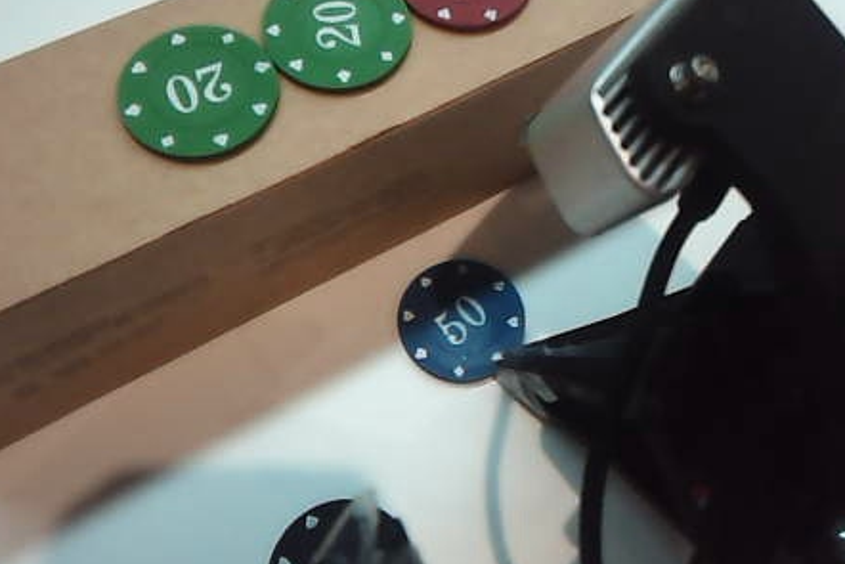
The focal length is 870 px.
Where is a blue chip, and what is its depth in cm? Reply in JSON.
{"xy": [461, 322], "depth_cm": 26.2}
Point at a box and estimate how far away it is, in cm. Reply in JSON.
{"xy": [54, 165], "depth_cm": 20.5}
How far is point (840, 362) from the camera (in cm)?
15.7
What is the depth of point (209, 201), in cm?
20.4
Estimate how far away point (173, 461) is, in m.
0.241
